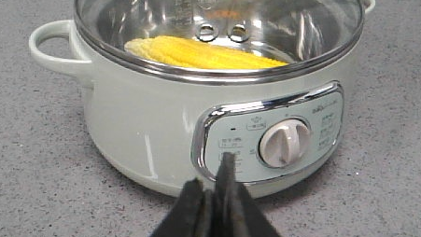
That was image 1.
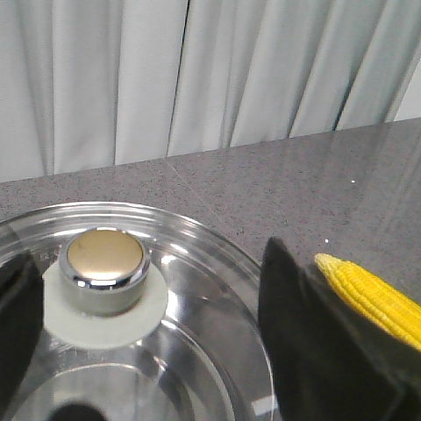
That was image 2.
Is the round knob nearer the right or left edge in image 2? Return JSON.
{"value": "left"}

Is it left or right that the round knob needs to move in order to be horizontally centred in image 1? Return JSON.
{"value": "left"}

